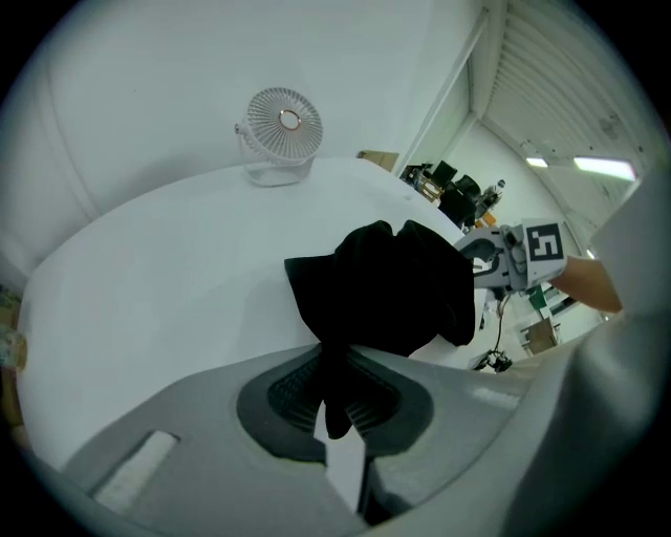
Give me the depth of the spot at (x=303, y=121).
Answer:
8.8 in.
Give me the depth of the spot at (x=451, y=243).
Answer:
14.5 in.
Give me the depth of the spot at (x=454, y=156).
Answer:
118.3 in.
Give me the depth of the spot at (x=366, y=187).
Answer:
15.6 in.
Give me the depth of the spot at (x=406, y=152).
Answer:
48.1 in.
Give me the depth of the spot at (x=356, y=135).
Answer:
25.6 in.
